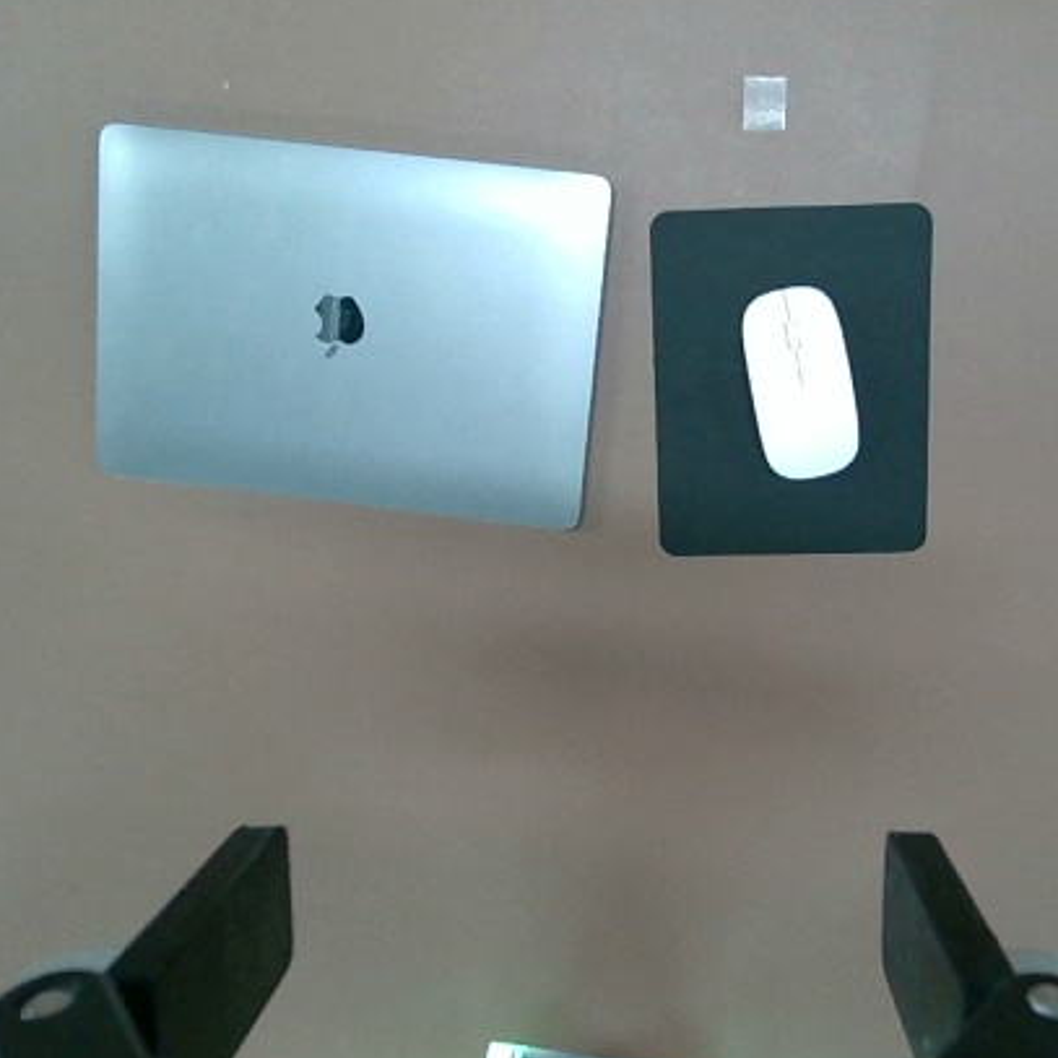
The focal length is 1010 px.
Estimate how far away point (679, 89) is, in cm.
57.6
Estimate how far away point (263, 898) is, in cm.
14.2
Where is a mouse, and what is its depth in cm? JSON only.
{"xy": [801, 380], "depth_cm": 59.0}
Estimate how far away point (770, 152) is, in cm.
58.0
